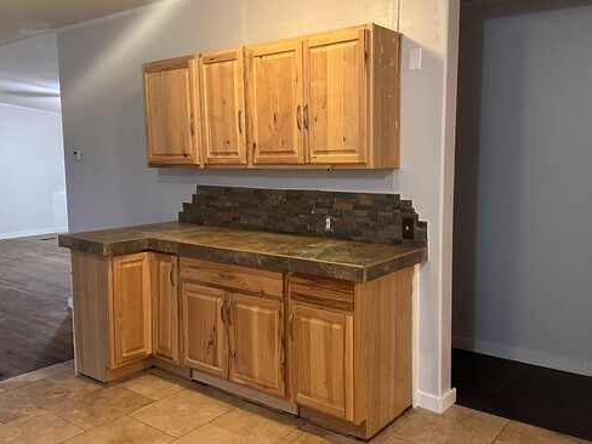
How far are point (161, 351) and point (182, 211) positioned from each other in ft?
3.62

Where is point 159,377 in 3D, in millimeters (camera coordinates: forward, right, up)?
(3432, -825, -945)

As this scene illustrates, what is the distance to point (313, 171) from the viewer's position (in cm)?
331

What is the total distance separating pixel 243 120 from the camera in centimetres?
324

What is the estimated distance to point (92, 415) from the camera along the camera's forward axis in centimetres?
294

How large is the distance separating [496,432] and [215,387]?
1538 millimetres

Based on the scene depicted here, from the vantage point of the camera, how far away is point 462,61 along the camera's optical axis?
3685mm

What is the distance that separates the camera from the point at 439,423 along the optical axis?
8.98ft

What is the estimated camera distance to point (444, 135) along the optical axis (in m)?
2.75

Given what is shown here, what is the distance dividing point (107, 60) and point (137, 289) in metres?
2.10

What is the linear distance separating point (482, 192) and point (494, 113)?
52cm

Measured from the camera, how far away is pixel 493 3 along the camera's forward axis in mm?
3512

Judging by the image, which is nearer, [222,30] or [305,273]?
[305,273]

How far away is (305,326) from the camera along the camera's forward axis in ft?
8.67

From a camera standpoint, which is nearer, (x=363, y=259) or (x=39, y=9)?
(x=363, y=259)

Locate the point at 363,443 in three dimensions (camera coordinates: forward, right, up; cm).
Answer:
(258, 31, -103)

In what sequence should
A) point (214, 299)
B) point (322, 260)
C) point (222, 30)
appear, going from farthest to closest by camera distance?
point (222, 30) → point (214, 299) → point (322, 260)

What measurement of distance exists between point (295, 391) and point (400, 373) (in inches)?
21.2

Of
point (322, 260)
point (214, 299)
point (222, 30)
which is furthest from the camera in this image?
point (222, 30)

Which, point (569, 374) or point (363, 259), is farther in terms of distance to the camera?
point (569, 374)

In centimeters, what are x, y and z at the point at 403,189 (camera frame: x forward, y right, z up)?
(293, 57, 17)

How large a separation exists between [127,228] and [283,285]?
1527 mm

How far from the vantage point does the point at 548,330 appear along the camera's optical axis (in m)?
3.44
